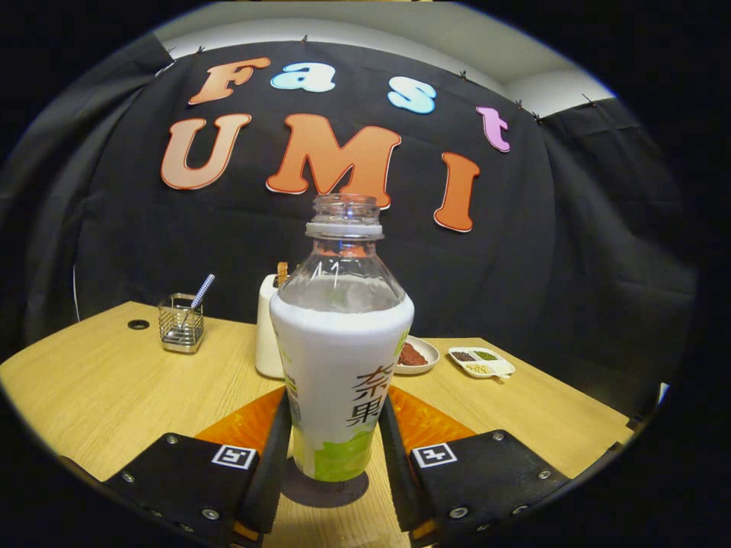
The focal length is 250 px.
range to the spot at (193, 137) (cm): 50.1
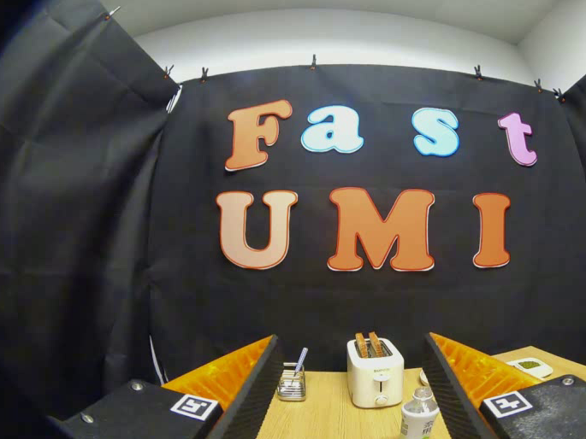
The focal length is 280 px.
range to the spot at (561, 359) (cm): 44.7
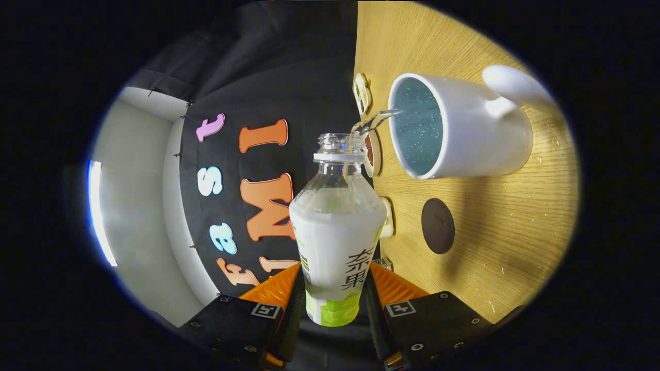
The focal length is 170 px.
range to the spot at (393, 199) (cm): 45.4
